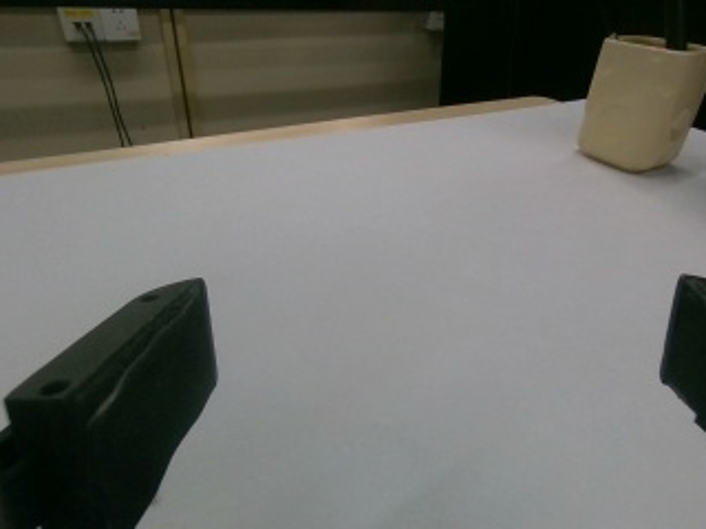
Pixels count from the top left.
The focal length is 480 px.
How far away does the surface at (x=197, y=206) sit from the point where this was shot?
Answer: 35.3 cm
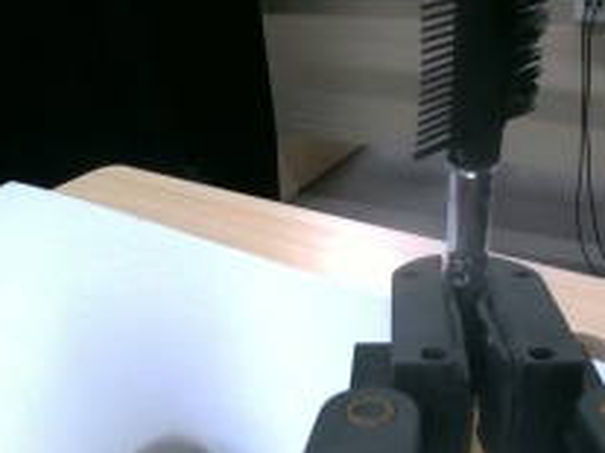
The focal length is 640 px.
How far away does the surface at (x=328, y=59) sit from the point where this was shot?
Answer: 170.7 cm
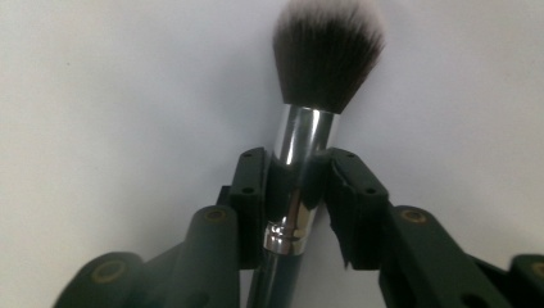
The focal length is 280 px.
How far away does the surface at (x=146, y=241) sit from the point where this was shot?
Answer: 11.5 cm
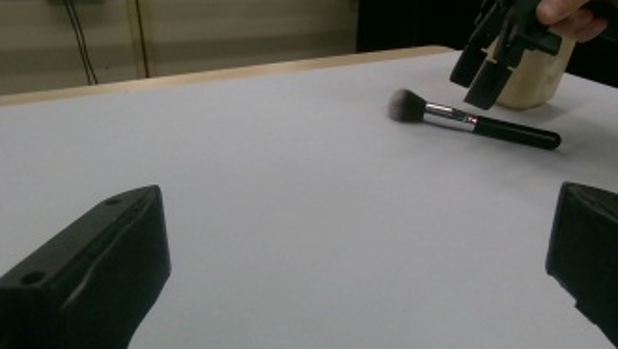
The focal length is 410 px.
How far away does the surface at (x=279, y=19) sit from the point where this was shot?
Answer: 171.4 cm
